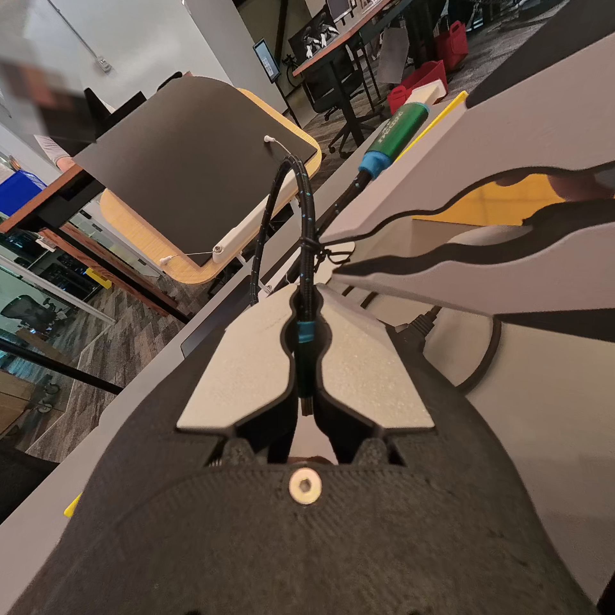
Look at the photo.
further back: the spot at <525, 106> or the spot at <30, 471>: the spot at <30, 471>
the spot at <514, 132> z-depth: 0.064 metres
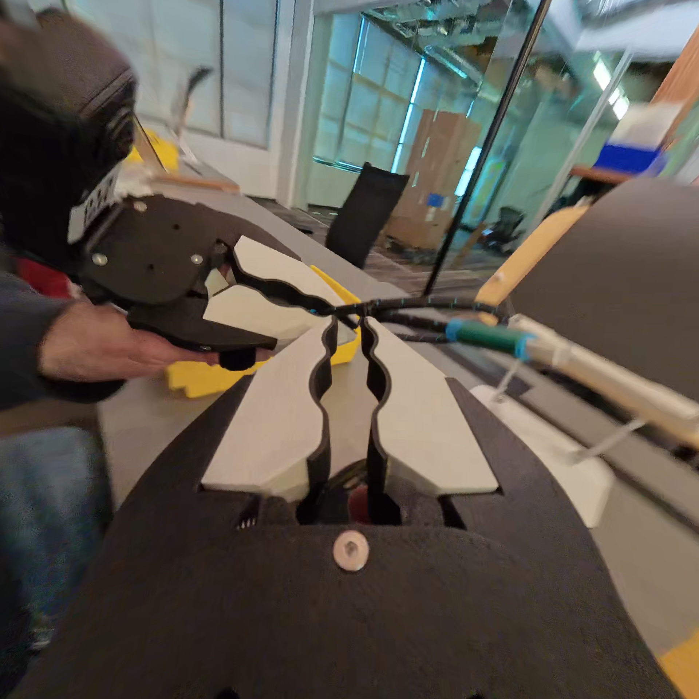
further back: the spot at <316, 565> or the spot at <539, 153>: the spot at <539, 153>
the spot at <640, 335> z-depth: 0.340 metres
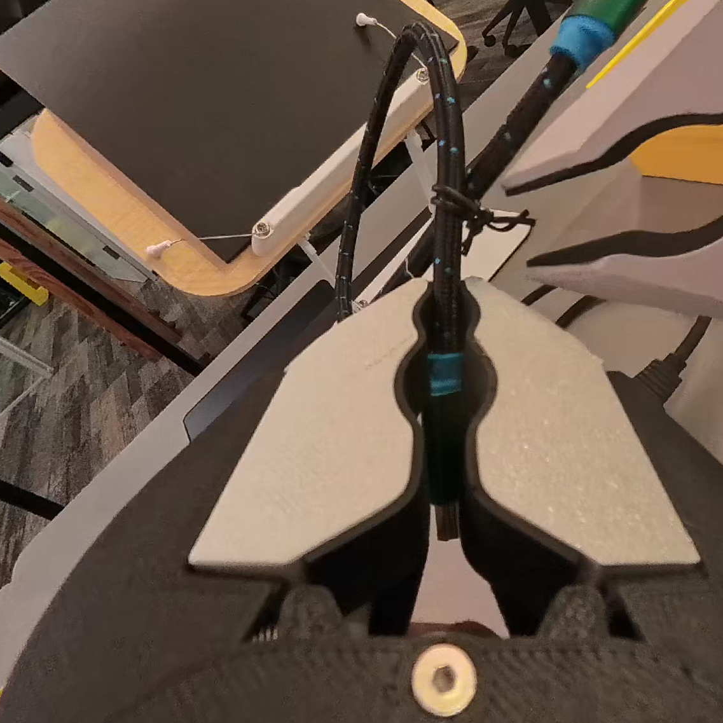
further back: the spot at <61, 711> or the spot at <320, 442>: the spot at <320, 442>
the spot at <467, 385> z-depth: 0.104 metres
